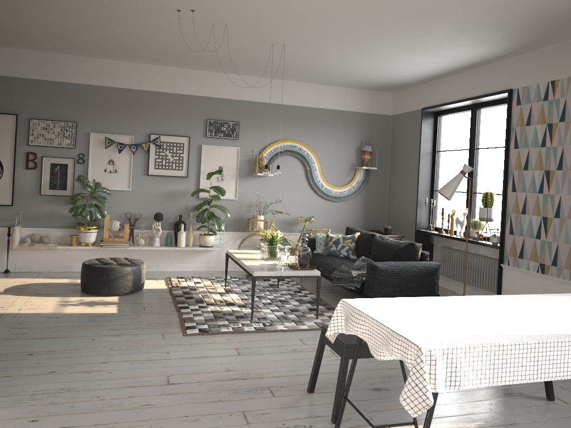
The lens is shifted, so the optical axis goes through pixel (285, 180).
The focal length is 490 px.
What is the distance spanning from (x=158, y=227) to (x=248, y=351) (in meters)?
3.39

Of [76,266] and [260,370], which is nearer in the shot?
[260,370]

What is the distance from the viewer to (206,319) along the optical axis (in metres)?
4.85

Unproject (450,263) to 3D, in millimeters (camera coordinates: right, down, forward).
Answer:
(2326, 1172, 6963)

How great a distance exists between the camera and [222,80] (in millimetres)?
7476

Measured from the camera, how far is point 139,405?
119 inches

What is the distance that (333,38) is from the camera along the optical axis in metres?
5.37

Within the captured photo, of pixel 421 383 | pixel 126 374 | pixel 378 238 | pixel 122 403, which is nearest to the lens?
pixel 421 383

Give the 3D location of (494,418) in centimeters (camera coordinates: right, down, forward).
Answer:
(132, 150, 312)

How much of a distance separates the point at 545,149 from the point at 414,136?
2.58 meters

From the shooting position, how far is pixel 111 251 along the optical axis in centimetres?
704

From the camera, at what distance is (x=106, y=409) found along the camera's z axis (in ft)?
9.70

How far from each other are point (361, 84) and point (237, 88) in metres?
1.94

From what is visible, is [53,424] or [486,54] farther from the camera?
[486,54]

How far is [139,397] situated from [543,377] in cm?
233

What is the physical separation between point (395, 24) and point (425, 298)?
293 cm

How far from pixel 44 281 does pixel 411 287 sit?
4478 mm

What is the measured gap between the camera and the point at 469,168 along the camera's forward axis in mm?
5082

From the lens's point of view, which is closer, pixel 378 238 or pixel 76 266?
pixel 378 238

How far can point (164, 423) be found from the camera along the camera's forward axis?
283cm

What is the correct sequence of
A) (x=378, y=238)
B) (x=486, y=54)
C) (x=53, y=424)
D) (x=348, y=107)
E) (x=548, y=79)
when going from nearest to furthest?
(x=53, y=424)
(x=548, y=79)
(x=486, y=54)
(x=378, y=238)
(x=348, y=107)

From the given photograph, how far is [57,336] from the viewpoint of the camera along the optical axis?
418 centimetres

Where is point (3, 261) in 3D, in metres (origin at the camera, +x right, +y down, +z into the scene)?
(-3.79, 1.09, 6.63)
